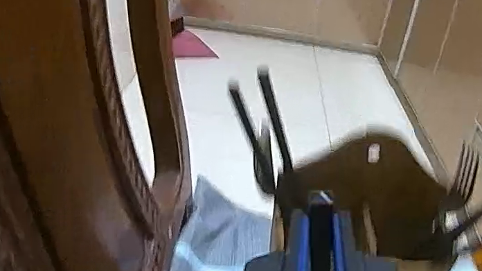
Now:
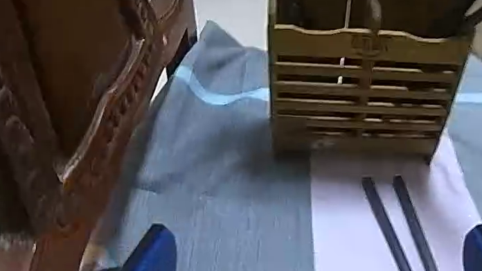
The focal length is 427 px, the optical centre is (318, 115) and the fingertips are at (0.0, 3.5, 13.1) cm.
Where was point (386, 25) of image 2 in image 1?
[379, 251]
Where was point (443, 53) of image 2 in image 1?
out of view
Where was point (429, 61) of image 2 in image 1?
out of view
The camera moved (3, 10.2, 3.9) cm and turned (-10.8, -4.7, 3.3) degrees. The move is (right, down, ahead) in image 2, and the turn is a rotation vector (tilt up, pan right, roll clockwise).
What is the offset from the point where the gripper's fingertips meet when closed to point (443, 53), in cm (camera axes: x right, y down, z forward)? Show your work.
Match in image 1: out of view, so can't triangulate
Depth ≈ 28.2 cm
Right of the camera ≈ 8.5 cm
Down from the camera ≈ -4.2 cm
From the fingertips = (right, down, depth) − fingertips = (8.5, -4.2, 28.2) − (0.0, 3.5, 13.1) = (8.5, -7.7, 15.1) cm
Between the fingers? no
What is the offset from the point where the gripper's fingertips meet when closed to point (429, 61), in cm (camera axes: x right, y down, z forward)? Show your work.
Match in image 1: out of view, so can't triangulate
Depth ≈ 28.6 cm
Right of the camera ≈ 7.6 cm
Down from the camera ≈ -3.7 cm
From the fingertips = (right, down, depth) − fingertips = (7.6, -3.7, 28.6) − (0.0, 3.5, 13.1) = (7.6, -7.2, 15.5) cm
Between the fingers? no
